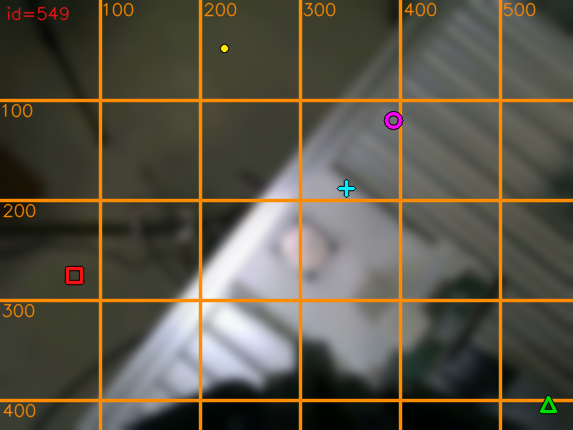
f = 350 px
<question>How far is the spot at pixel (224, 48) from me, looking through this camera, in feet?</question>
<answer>4.3</answer>
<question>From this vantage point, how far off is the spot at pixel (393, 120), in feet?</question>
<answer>1.3</answer>
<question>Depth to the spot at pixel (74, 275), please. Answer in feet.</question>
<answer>4.1</answer>
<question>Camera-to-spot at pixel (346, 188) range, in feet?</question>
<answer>1.2</answer>
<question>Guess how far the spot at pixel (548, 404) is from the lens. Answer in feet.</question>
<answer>0.9</answer>
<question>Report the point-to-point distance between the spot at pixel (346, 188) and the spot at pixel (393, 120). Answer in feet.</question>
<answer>0.3</answer>
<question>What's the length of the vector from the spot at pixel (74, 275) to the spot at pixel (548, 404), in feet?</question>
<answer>4.5</answer>
